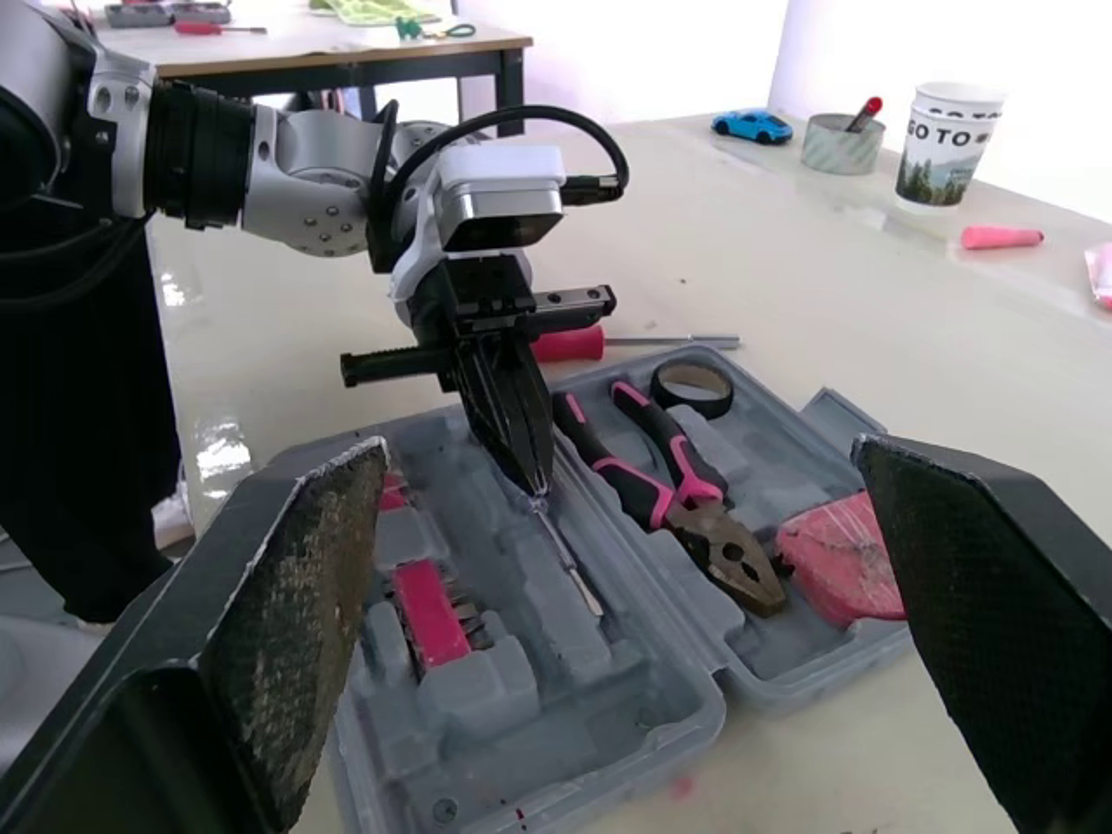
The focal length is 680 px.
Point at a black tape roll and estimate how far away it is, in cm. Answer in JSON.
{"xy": [681, 372], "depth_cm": 36.5}
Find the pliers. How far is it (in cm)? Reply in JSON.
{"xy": [688, 511], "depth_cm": 28.3}
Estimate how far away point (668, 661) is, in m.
0.235
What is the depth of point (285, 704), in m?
0.066
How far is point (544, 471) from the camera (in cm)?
27.2
